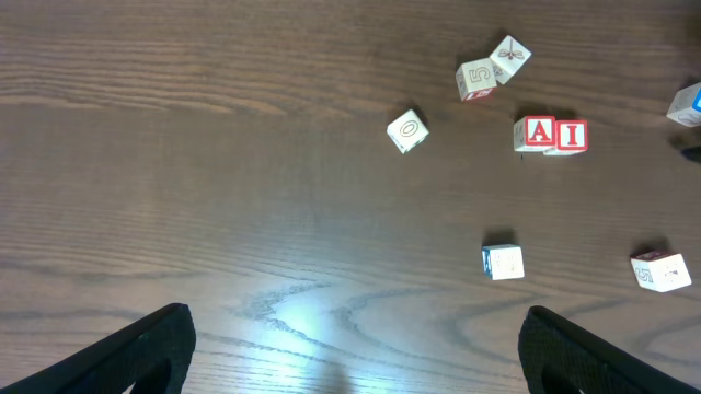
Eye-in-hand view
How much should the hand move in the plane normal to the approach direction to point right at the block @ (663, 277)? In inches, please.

You'd move 11.7 inches to the right and 5.7 inches down.

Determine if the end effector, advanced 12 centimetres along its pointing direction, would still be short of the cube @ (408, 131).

Yes

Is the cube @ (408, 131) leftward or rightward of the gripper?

From what I can see, right.

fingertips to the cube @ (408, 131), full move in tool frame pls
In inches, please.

In the end effector's own frame, reaching the cube @ (408, 131) takes a move of 2.2 inches to the right, 1.0 inches down and 10.9 inches forward.

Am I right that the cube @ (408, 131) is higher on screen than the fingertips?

Yes.

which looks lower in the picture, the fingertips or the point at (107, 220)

The fingertips are lower in the picture.

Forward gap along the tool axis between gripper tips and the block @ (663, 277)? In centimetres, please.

19.8 centimetres from the fingertips.

